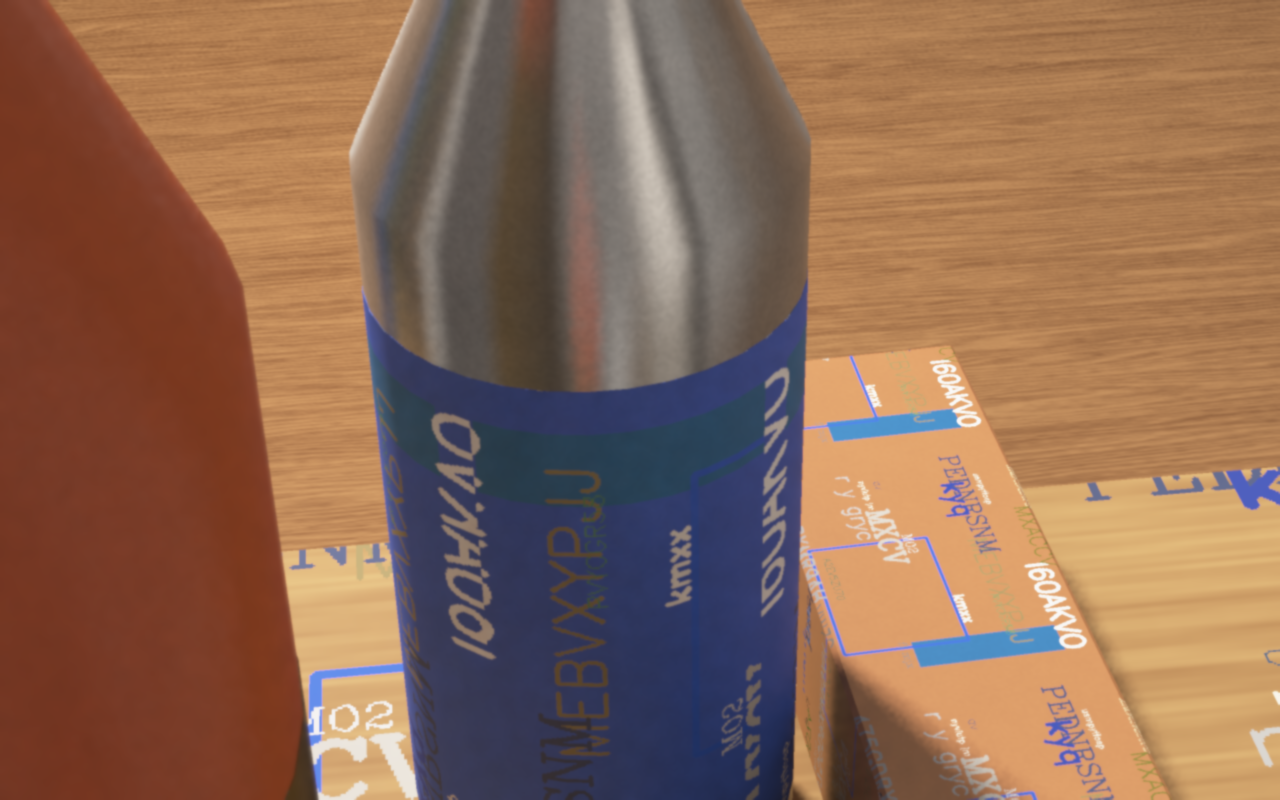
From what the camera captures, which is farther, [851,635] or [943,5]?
[943,5]

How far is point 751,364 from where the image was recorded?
0.289 m

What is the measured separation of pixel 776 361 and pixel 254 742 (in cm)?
14.5

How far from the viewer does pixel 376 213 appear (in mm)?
281

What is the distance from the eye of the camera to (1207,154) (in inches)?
78.26

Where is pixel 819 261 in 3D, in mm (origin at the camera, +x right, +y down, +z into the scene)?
(149, -115, 1855)

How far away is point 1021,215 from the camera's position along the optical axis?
190.9cm

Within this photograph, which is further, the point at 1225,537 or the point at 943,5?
the point at 943,5

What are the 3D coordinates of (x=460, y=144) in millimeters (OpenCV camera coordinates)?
(-22, -31, 271)

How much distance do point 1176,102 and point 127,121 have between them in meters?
2.004

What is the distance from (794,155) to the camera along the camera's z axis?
28.6 cm

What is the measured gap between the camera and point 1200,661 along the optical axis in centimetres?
39.9

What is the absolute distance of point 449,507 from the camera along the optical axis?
0.299 metres

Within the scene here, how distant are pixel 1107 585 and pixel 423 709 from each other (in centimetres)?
14.7

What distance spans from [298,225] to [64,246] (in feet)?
5.925

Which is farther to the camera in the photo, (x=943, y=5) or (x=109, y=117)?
(x=943, y=5)

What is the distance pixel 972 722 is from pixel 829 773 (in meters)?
0.036

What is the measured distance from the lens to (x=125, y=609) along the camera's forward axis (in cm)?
13.9

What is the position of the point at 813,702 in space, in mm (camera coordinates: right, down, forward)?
(29, 50, 371)

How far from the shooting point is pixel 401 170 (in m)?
0.278

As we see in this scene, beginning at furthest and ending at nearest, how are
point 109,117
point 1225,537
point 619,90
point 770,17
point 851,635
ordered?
point 770,17 → point 1225,537 → point 851,635 → point 619,90 → point 109,117

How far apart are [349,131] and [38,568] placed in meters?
1.951

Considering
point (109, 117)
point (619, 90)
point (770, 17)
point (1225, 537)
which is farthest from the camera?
point (770, 17)
